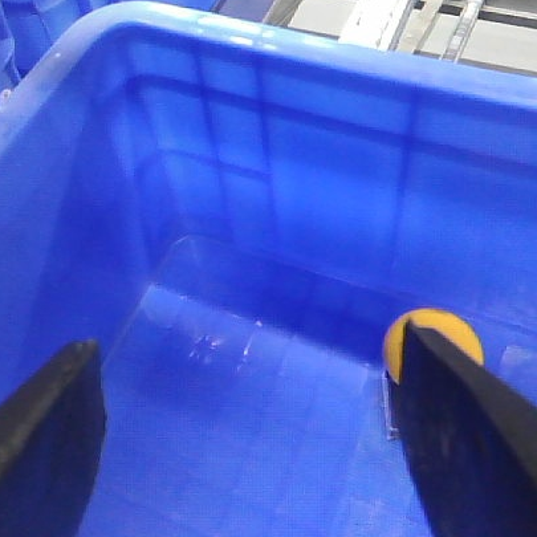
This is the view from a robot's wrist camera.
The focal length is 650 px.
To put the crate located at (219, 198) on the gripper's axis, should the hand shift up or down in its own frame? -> Down
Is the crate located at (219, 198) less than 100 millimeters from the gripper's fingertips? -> No
